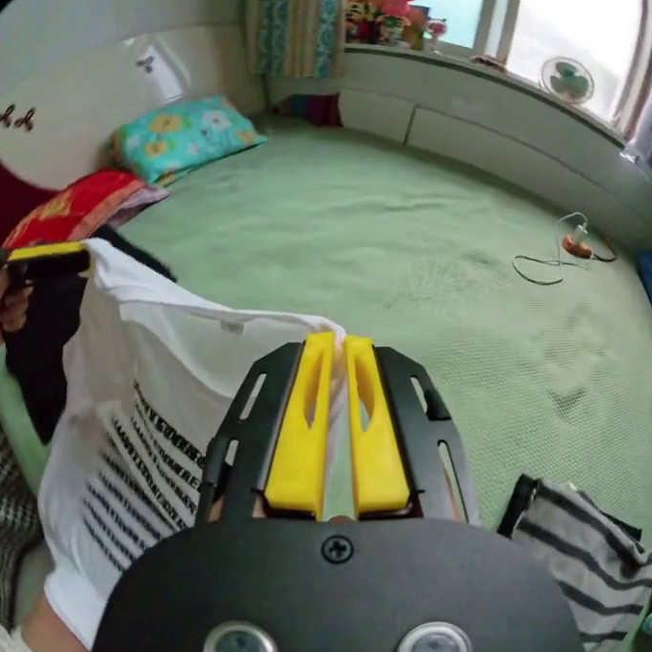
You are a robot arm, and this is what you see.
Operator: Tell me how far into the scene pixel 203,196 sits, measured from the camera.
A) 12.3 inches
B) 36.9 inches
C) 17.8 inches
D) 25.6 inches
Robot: D
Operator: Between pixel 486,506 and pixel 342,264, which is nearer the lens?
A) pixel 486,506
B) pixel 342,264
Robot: A
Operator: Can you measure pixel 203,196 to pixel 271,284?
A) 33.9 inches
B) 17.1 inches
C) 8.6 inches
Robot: B
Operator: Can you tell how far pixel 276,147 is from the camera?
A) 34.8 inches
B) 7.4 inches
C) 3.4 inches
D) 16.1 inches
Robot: A
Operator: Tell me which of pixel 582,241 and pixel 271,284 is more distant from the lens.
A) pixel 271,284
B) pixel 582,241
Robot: B
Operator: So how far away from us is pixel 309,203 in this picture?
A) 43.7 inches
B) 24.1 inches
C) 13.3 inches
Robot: B
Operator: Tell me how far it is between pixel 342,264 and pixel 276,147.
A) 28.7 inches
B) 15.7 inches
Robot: A
